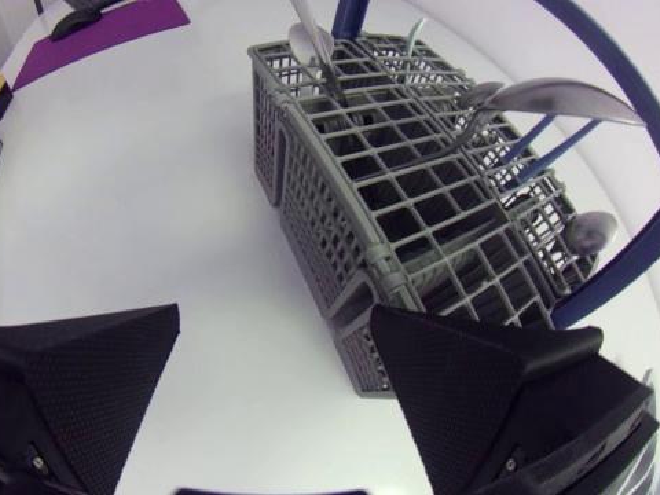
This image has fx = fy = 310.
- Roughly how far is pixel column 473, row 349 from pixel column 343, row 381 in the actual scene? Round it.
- 0.16 metres
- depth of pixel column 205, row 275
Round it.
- 0.21 metres
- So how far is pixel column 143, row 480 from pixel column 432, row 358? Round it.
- 0.21 metres
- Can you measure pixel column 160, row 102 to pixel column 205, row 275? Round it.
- 0.22 metres
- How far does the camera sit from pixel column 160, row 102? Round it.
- 0.29 metres
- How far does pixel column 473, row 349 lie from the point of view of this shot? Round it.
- 0.06 metres
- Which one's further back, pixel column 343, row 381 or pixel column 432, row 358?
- pixel column 343, row 381
